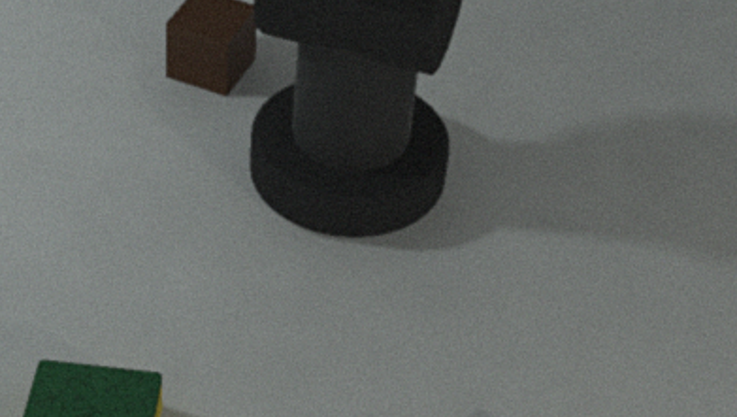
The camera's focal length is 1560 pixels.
Taking depth into account, what's the distance between the point at column 647, row 333 and the point at column 519, row 44?
277 millimetres

Say which is nearer to the lens: the point at column 472, row 57 or the point at column 359, row 183.
The point at column 359, row 183

What is the distance between the camera and the block near column 210, row 42?
1040 millimetres

I want to know how far the point at column 308, row 223 is from the camera.
971 millimetres

Tell me the distance from the viewpoint to the point at column 519, row 44.
1134 millimetres

Let me know the depth of the point at column 647, row 333.
941 millimetres

